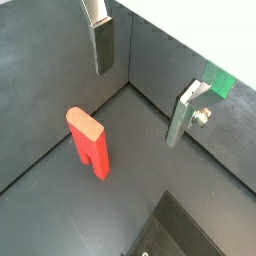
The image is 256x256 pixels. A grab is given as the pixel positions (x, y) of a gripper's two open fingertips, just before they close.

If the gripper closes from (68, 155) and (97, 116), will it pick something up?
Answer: Yes

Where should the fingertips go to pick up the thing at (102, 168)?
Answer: [[75, 164], [98, 116]]

